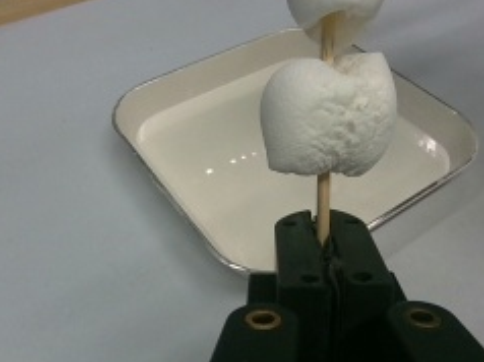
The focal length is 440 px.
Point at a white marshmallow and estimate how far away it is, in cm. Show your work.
Location: (330, 104)
Edges: (261, 114), (395, 114)
Size in the image = 395 − 261 = 134 px
Actual size ≈ 3.2 cm
Distance from the camera = focal length × actual size / size in the image = 440 × 3.2 / 134 = 10.5 cm
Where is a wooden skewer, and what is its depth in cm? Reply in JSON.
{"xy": [330, 21], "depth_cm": 11.6}
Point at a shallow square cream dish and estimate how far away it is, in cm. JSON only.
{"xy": [186, 116], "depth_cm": 25.8}
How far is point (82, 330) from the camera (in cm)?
18.1
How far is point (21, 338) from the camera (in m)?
0.179
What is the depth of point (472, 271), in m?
0.195
